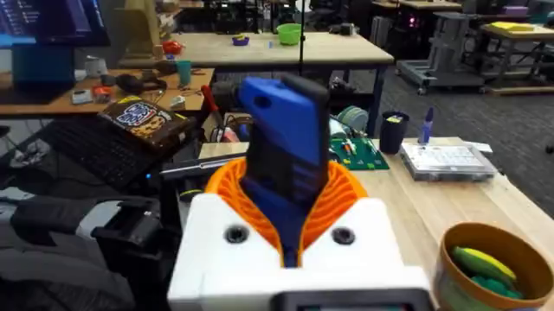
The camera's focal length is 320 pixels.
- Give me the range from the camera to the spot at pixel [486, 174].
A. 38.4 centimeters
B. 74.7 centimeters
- B
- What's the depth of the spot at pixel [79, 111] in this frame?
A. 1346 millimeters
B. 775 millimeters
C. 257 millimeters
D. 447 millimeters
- A
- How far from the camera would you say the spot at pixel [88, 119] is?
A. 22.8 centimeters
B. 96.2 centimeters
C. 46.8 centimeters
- B
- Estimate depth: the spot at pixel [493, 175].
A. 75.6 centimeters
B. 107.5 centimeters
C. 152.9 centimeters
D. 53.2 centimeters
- A
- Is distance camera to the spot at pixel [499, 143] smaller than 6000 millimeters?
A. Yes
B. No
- A
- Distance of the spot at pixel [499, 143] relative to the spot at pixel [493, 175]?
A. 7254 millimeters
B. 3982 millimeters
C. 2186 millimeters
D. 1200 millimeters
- C
